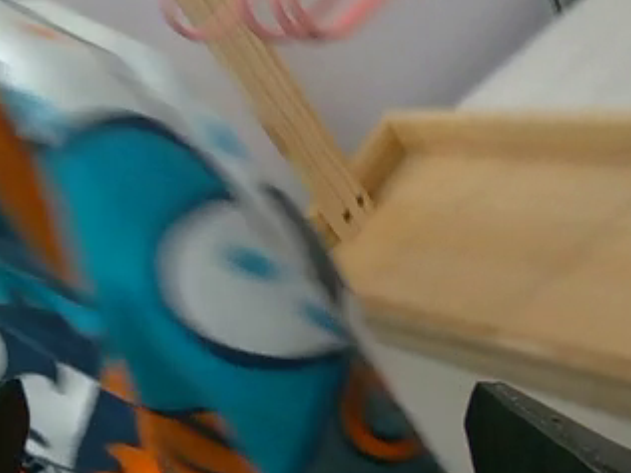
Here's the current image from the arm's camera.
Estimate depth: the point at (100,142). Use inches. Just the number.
4.1
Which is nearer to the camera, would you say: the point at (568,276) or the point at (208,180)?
point at (208,180)
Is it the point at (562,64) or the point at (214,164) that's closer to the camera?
point at (214,164)
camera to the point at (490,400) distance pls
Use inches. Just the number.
5.4
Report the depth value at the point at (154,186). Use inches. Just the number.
4.2
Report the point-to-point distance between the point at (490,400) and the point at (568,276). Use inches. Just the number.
20.6
